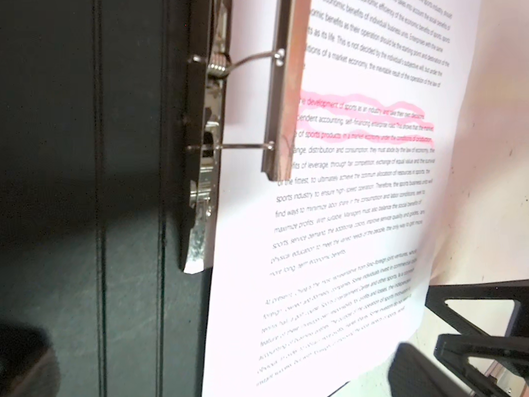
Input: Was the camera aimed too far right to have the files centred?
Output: No.
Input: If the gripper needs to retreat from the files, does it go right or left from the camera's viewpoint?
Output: Left.
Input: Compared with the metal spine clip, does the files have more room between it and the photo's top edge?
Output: Yes.
